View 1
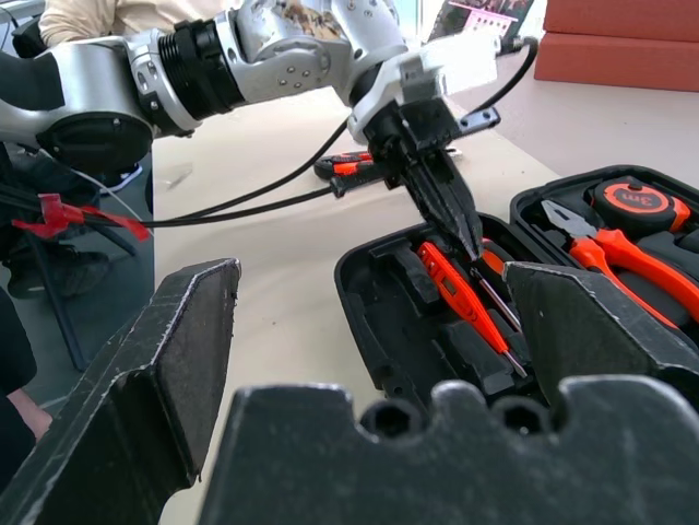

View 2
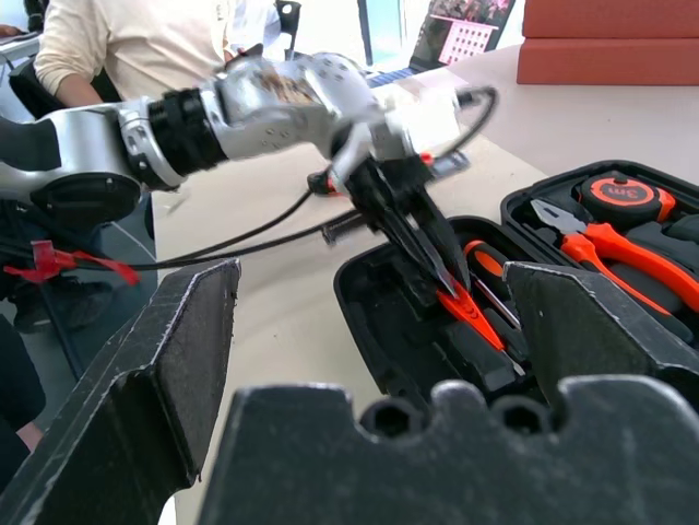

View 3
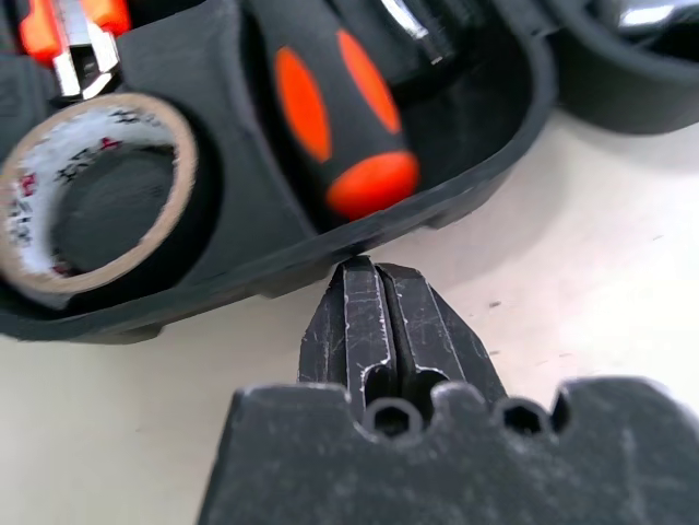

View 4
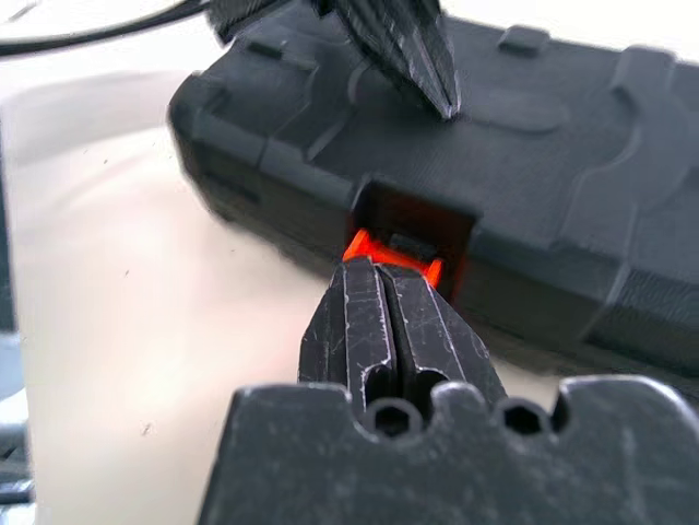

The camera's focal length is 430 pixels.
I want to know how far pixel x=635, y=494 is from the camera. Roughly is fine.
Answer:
4 centimetres
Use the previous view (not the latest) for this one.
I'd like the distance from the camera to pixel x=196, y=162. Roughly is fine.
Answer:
10 centimetres
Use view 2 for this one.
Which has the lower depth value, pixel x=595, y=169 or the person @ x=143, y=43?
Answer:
Pixel x=595, y=169
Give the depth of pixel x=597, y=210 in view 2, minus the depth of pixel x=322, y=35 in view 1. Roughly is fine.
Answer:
6 centimetres
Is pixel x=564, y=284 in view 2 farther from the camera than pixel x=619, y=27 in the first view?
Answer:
No
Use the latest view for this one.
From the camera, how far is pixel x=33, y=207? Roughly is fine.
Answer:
23 centimetres
